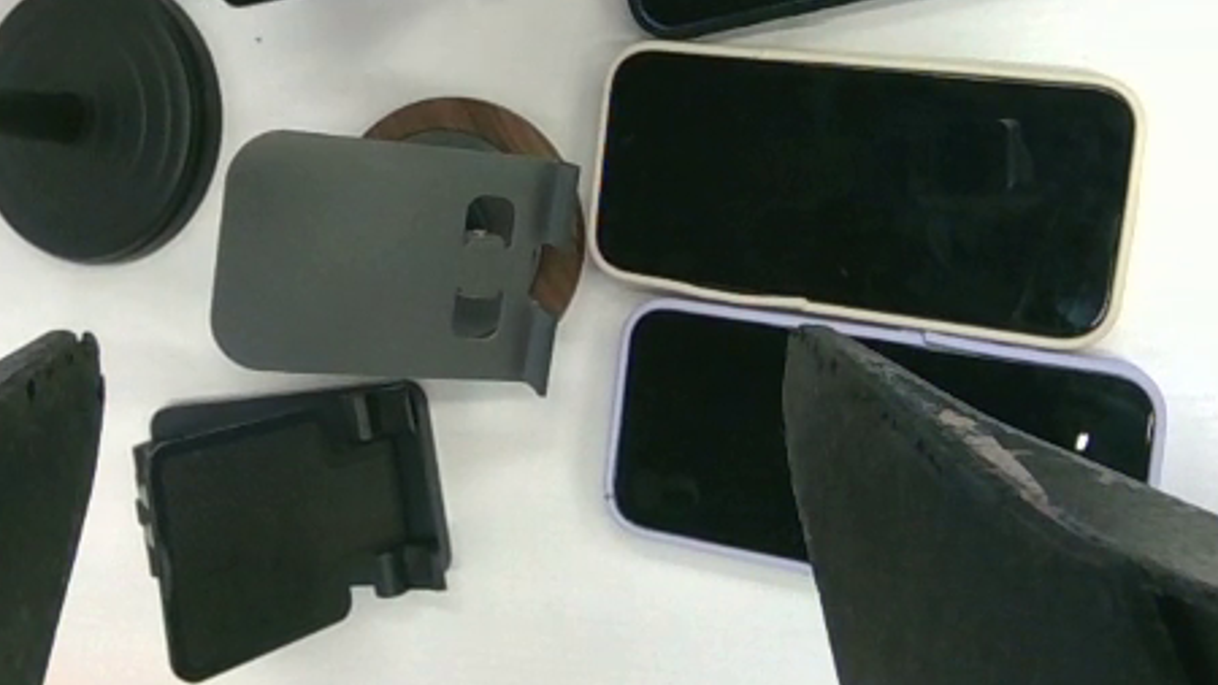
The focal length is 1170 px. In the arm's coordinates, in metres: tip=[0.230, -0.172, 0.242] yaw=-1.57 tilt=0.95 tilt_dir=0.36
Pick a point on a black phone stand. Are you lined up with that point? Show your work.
Black phone stand: pixel (87, 106)
Where the gripper would land if lowered vertically: (773, 252)
Gap right in the picture ≈ -0.250 m
Gap up in the picture ≈ 0.052 m
Picture right, in the arm's axes = (cos(yaw), sin(yaw)) = (cos(-1.57), sin(-1.57)) = (0.001, -1.000)
Picture up, in the arm's axes = (-sin(yaw), cos(yaw)) = (1.000, 0.001)
Move = gap right × picture right + gap up × picture up = -0.250 × (0.001, -1.000) + 0.052 × (1.000, 0.001) = (0.052, 0.250) m
New position = tip + move = (0.230, -0.172) + (0.052, 0.250) = (0.282, 0.078) m
Length of the move = √(0.052² + 0.250²) = 0.255 m
Lined up (within 0.02 m)? 0.255 ≥ 0.02, so no
